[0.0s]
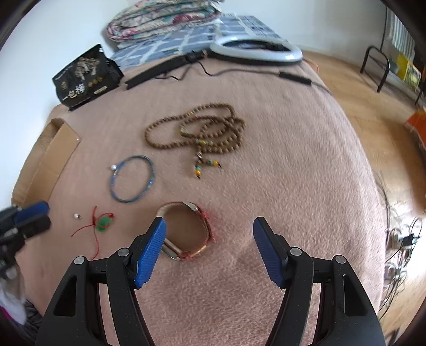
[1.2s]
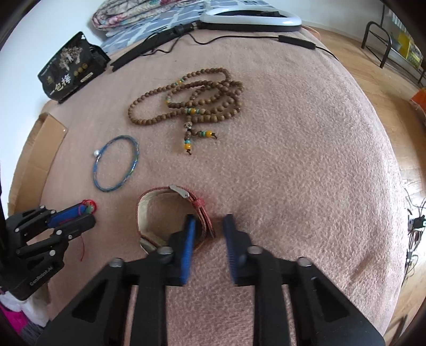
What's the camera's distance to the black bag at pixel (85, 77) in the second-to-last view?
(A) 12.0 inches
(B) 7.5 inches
(A)
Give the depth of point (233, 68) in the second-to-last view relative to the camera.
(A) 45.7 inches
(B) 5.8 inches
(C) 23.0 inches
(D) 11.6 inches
(D)
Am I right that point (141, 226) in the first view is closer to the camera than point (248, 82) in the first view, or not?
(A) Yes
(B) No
(A)
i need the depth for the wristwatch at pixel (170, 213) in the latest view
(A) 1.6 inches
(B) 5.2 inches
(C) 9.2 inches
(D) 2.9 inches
(B)
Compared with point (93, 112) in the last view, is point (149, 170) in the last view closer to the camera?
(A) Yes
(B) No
(A)
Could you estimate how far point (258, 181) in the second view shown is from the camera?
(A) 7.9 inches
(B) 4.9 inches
(B)
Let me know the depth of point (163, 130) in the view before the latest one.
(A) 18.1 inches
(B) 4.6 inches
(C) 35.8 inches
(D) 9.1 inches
(D)
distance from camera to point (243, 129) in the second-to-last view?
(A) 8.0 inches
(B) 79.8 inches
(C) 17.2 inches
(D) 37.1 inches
(A)
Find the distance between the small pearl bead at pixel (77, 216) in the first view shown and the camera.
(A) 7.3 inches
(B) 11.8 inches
(A)
